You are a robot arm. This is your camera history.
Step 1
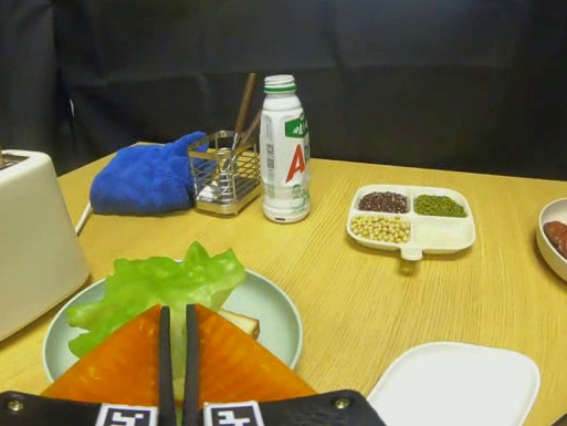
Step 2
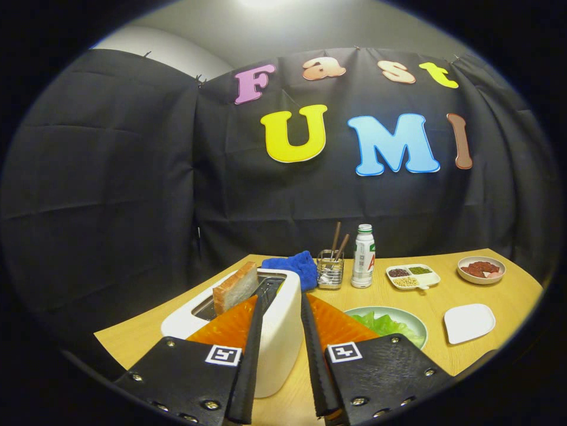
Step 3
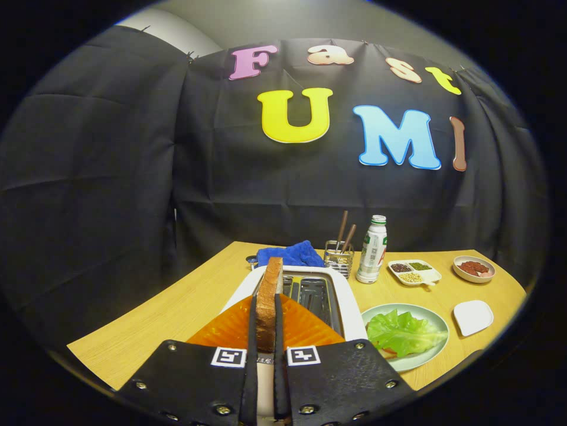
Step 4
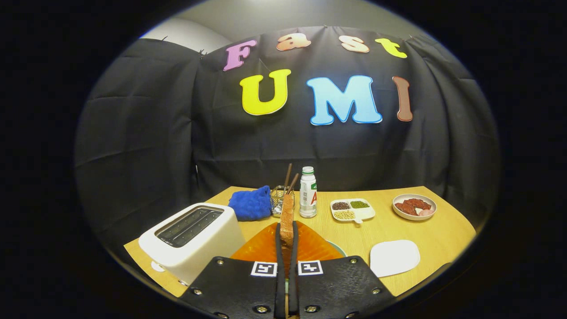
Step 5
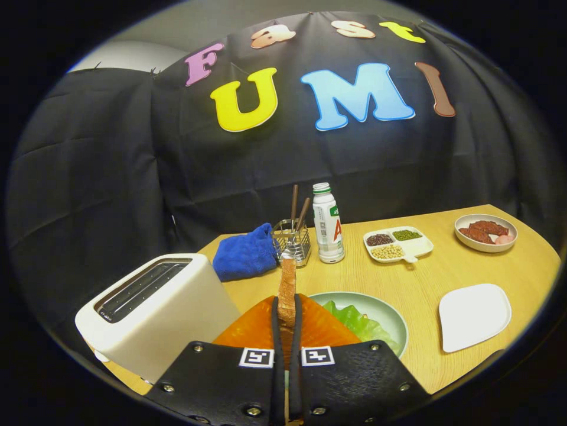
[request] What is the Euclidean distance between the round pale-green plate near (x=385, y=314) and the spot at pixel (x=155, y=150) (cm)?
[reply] about 120.9 centimeters
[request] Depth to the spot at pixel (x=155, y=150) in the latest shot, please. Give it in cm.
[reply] about 85.2 centimeters
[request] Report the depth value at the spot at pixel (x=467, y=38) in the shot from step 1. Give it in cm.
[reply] about 48.9 centimeters
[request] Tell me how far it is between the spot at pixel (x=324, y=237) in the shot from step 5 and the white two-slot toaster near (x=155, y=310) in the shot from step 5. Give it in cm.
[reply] about 36.9 centimeters
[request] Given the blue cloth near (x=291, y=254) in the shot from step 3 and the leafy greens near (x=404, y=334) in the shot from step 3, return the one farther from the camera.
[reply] the blue cloth
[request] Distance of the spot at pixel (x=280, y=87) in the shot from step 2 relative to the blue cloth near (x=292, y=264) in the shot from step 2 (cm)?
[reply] about 97.8 centimeters
